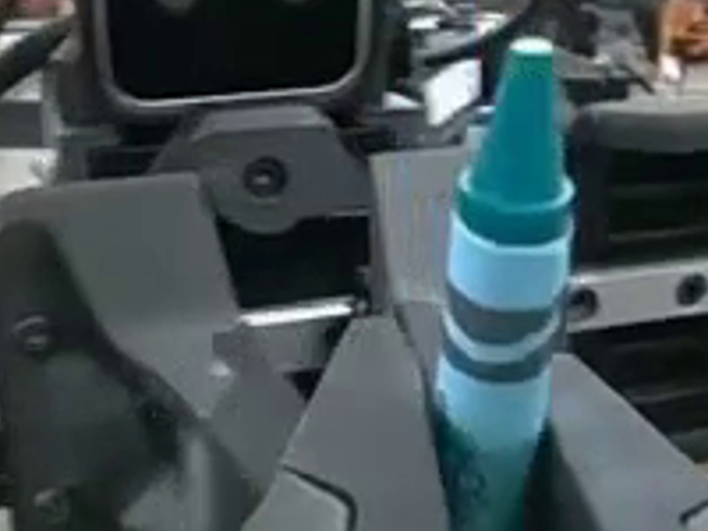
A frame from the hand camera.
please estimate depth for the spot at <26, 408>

About 170 mm.

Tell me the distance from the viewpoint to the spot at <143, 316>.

Roughly 163 mm from the viewpoint.

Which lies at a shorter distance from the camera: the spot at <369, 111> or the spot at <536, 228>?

It's the spot at <536, 228>.

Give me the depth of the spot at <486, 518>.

Estimated at 90 mm.

